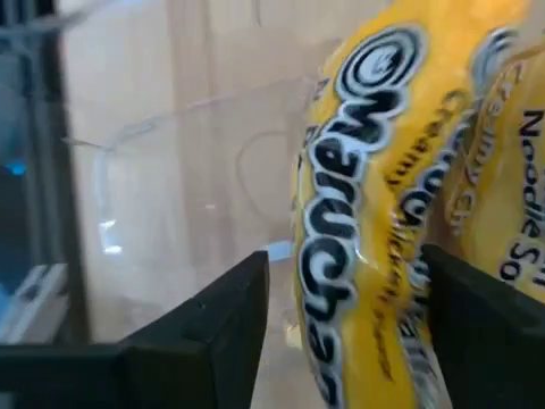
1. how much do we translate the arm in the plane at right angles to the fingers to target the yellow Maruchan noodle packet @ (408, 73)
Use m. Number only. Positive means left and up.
(-0.013, 0.054)
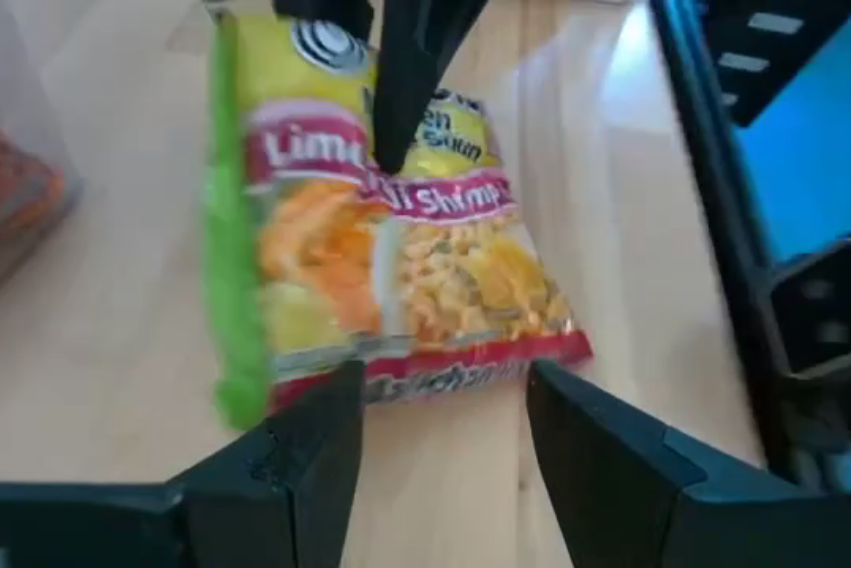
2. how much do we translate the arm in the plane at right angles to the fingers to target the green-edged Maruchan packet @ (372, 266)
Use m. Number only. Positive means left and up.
(0.017, 0.015)
